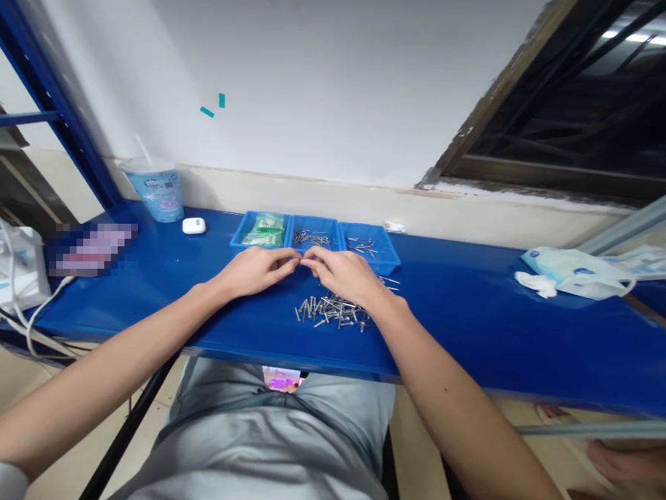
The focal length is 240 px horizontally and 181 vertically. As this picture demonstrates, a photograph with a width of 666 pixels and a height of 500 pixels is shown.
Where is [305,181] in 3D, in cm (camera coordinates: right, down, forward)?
(-6.1, -19.3, 49.8)

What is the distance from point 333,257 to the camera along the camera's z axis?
32.8 centimetres

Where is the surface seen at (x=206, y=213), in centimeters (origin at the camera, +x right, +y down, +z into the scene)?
(-31.7, -12.1, 54.6)

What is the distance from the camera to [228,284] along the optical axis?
0.292 metres

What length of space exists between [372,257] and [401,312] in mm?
188

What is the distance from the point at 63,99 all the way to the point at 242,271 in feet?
1.607

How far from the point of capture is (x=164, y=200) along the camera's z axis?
40.3 cm

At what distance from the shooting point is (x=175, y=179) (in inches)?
15.52

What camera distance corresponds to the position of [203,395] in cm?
39.4

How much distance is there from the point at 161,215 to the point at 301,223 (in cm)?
28.7

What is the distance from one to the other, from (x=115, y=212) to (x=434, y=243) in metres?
0.770

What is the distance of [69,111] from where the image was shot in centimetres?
32.7

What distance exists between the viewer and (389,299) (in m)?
0.329

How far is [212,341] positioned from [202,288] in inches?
3.52

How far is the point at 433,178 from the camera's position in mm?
525

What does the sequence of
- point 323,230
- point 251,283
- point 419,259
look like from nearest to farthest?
point 251,283 → point 323,230 → point 419,259

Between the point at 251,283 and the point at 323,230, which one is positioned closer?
the point at 251,283

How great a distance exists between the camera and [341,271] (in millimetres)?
321

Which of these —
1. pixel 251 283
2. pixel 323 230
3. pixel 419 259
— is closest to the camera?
pixel 251 283

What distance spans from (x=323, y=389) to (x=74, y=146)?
789mm

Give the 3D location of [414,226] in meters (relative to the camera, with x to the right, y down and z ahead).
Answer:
(0.189, -0.075, 0.609)
